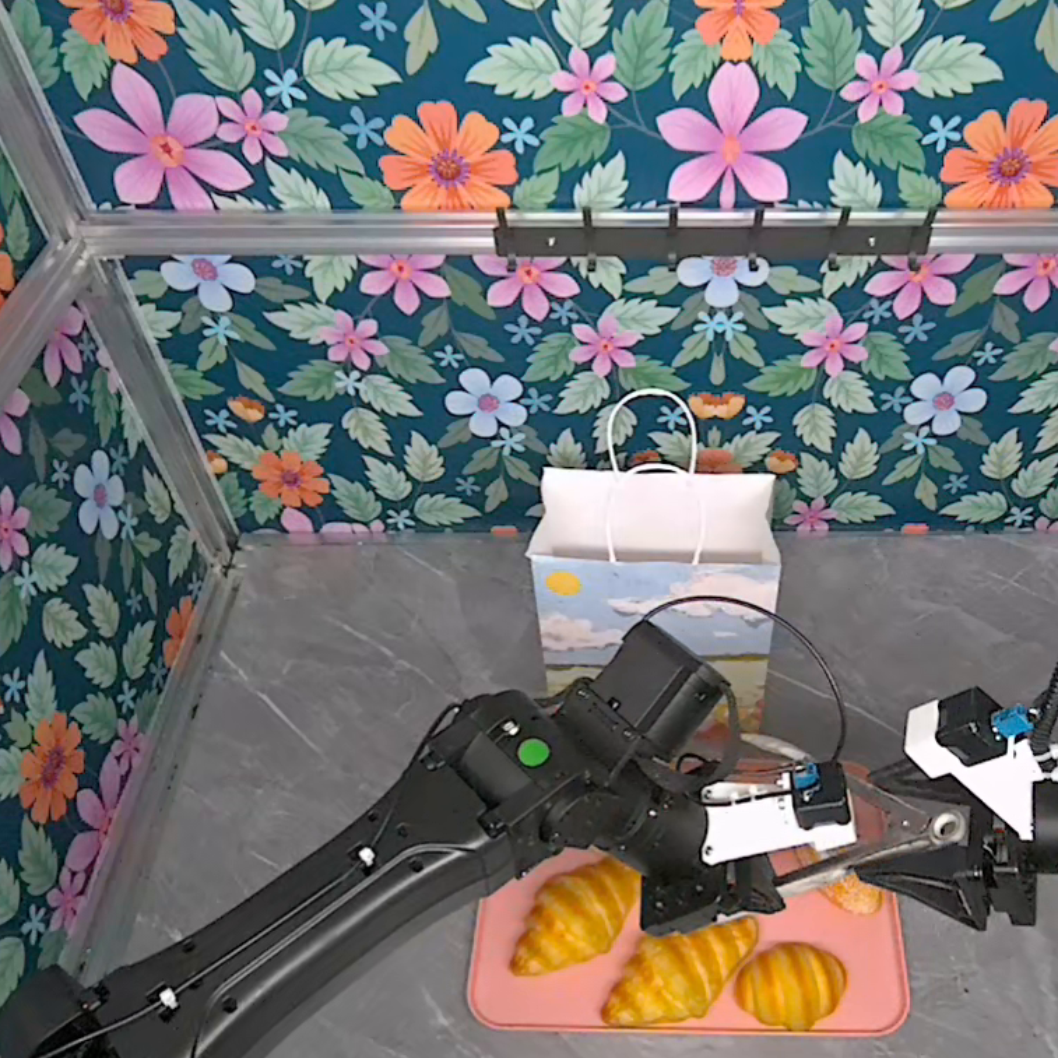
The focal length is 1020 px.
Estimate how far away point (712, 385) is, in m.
1.105
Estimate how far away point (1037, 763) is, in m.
0.560
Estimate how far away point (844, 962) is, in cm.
89.8
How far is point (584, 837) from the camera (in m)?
0.542
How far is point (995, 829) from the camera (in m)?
0.580
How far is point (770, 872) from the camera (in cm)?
68.3
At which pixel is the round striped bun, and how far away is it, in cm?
(793, 984), 84.5 cm
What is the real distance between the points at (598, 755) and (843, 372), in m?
0.678
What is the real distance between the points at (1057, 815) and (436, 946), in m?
0.583
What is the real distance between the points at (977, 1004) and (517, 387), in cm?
76.0
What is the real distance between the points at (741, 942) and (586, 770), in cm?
44.9
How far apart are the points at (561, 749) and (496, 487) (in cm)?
75.7
